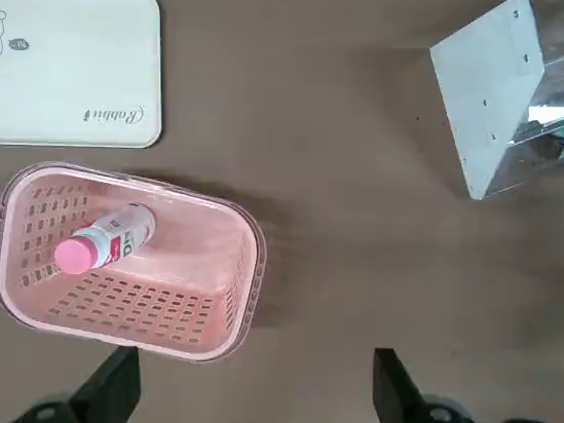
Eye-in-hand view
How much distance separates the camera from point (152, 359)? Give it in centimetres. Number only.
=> 64.7
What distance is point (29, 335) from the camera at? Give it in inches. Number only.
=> 24.9
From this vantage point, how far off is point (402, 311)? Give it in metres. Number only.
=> 0.652
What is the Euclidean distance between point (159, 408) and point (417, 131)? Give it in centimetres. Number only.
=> 61.6
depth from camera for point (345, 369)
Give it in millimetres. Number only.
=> 663
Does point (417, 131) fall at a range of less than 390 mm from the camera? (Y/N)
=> N
